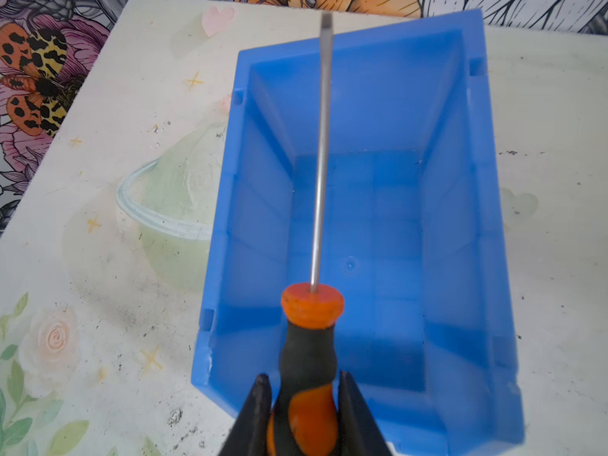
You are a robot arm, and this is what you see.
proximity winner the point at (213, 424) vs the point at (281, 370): point at (281, 370)
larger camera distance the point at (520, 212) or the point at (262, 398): point at (520, 212)
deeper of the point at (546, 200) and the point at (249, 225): point at (546, 200)
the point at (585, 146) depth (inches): 8.8
